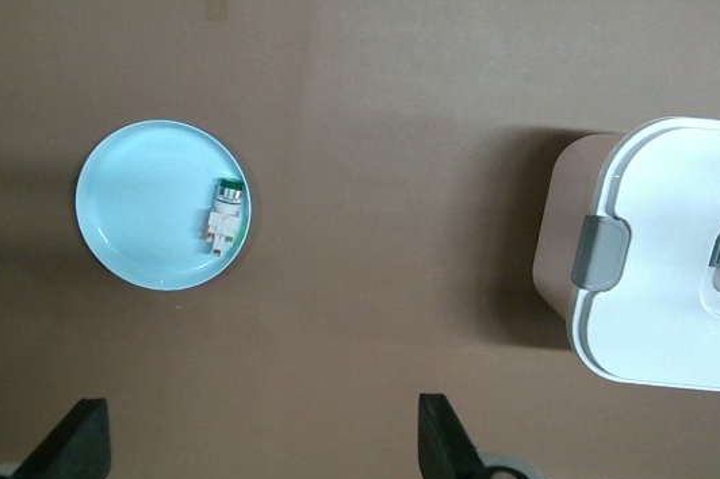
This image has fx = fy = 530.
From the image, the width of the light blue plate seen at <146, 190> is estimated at 18.5 centimetres.
